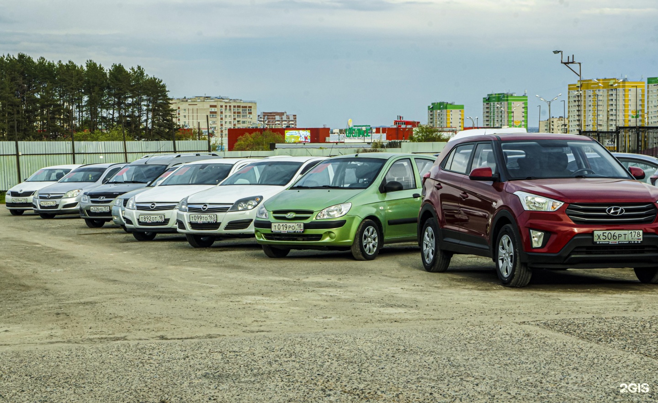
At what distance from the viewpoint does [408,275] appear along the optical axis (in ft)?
33.9

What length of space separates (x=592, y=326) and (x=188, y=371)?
3.19 meters

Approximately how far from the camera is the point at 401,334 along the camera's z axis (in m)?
6.34

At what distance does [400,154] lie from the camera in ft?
44.0

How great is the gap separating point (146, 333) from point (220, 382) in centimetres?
184

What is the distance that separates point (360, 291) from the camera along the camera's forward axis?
8.87 meters

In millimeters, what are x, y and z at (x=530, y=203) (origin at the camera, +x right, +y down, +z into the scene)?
(2097, 24, 8648)

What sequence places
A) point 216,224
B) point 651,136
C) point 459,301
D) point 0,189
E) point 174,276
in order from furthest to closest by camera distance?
point 0,189 → point 651,136 → point 216,224 → point 174,276 → point 459,301

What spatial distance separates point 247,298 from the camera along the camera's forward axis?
8.51 meters

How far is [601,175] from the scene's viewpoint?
942 cm

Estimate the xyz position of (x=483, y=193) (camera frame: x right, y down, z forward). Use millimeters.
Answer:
(1765, -89, 9500)

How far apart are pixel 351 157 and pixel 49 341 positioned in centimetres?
757

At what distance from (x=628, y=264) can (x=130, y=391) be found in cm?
552

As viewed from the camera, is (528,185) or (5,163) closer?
(528,185)

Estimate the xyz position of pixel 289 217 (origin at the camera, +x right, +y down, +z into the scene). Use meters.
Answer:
(-0.57, 0.23, 12.02)

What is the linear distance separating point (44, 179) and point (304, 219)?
19.1m

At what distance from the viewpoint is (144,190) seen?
16.9 metres

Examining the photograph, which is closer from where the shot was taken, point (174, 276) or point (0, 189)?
point (174, 276)

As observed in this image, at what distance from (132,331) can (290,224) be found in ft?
17.7

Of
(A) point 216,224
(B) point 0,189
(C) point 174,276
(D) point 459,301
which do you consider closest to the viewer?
(D) point 459,301

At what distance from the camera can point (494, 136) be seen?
991 centimetres

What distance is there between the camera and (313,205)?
39.4ft

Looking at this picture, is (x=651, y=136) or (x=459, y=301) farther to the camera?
(x=651, y=136)
